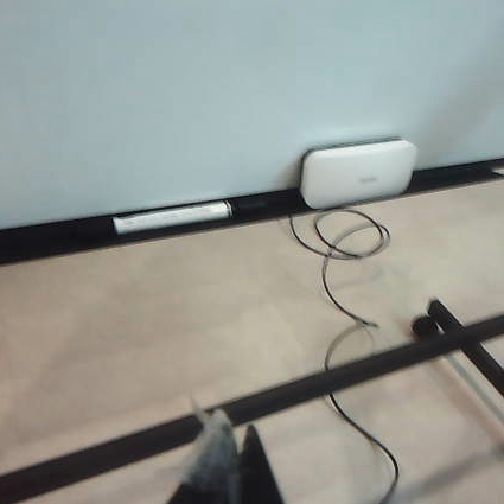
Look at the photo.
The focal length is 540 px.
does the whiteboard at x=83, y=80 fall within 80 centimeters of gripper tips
Yes
